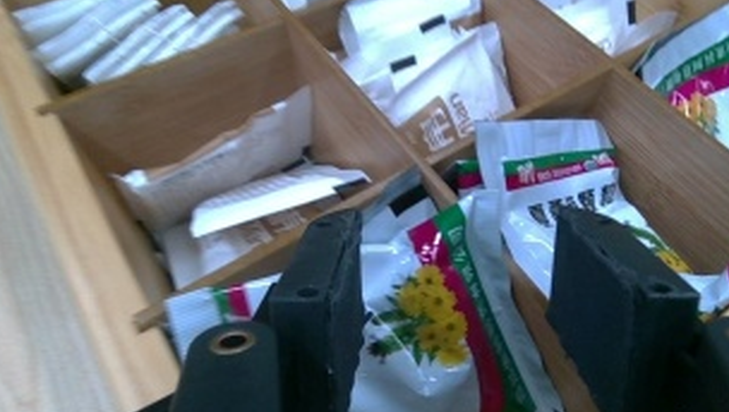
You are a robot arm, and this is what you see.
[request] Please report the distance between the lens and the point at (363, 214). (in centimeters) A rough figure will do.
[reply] 12
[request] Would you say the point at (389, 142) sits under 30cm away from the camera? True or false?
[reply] true
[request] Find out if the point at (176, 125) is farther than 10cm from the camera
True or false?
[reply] true
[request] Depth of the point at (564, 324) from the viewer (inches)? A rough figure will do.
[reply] 3
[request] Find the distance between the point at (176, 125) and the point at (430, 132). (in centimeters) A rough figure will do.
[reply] 8
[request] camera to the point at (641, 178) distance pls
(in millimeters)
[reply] 154
